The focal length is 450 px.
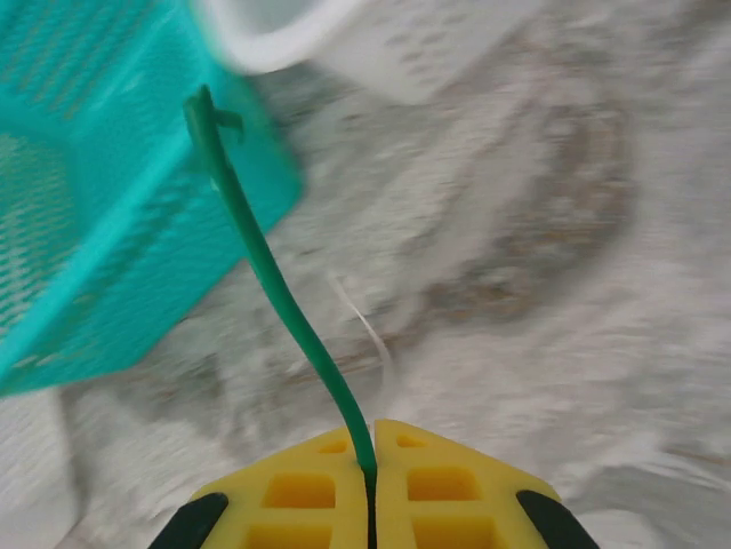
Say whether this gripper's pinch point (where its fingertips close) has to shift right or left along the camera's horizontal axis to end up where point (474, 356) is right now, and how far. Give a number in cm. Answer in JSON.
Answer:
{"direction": "right", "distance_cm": 4.6}

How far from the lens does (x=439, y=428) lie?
19.7 centimetres

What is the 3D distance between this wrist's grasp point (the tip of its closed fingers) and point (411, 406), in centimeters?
11.7

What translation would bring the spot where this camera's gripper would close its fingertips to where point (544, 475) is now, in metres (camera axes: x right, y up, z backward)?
(0.067, -0.042, -0.078)

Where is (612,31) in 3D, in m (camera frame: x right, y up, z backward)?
(0.109, 0.108, -0.196)

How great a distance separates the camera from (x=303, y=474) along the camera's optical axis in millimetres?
71

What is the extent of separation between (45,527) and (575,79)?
1.460 feet

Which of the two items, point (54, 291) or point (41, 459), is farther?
point (41, 459)

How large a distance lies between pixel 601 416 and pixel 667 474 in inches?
1.02

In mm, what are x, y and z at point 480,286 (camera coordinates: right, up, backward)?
(51, -5, -201)

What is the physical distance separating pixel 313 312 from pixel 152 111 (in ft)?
0.870

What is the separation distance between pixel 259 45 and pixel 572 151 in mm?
135

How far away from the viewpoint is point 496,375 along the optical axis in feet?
0.620

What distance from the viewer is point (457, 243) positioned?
0.696ft

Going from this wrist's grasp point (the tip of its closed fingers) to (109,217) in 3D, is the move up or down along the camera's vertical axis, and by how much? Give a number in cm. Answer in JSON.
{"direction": "up", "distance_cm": 5.8}

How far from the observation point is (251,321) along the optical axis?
27.1 centimetres

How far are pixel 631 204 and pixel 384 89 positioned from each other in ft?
0.391

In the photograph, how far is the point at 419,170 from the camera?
232mm

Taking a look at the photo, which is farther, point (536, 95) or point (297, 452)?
point (536, 95)

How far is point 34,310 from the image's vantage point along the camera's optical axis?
0.637 ft

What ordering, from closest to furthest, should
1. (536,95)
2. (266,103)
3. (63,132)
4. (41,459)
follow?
(536,95) < (266,103) < (41,459) < (63,132)

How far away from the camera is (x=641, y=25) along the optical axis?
190 mm

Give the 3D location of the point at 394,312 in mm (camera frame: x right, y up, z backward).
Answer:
(14, -19, -221)

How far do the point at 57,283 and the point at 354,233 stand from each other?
0.459ft

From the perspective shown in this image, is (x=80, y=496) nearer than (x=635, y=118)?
No

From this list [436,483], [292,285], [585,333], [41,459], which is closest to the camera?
[436,483]

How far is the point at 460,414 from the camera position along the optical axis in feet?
0.632
